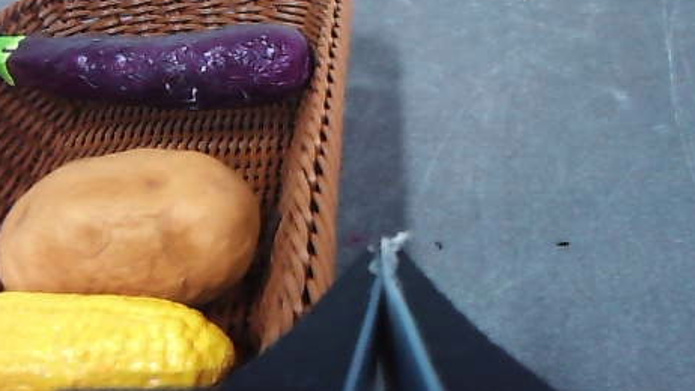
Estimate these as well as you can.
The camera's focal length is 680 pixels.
Is the tan potato over 10 centimeters wide?
A: No B: Yes
A
Does the tan potato need to be pushed right or left to be horizontally centred in the photo?
A: left B: right
B
To get to the eggplant, what vertical direction in the photo does the tan potato need to move in?
A: down B: up
B
Is the eggplant wider than 5 centimeters in width?
A: No B: Yes
A
Which horizontal direction must the eggplant itself travel to be centred in the picture?
A: left B: right
B
